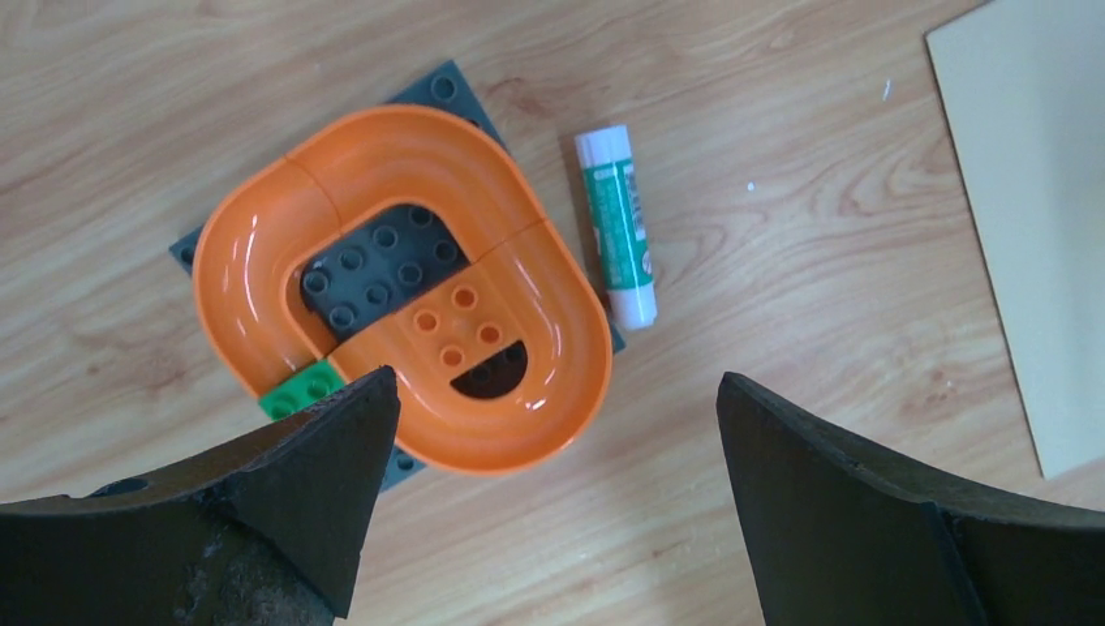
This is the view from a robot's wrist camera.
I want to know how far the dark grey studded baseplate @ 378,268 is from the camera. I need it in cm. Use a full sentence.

In camera coordinates, the dark grey studded baseplate @ 378,268 has a depth of 21 cm.

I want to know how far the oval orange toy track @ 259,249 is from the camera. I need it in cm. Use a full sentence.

In camera coordinates, the oval orange toy track @ 259,249 has a depth of 19 cm.

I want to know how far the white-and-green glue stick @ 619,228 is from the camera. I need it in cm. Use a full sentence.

In camera coordinates, the white-and-green glue stick @ 619,228 has a depth of 21 cm.

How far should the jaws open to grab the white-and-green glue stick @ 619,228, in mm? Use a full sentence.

The width across the white-and-green glue stick @ 619,228 works out to 18 mm.

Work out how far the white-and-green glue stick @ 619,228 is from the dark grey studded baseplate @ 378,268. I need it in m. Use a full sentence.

The distance of the white-and-green glue stick @ 619,228 from the dark grey studded baseplate @ 378,268 is about 0.09 m.

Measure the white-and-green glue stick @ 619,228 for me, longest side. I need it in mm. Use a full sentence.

The estimated length of the white-and-green glue stick @ 619,228 is 76 mm.

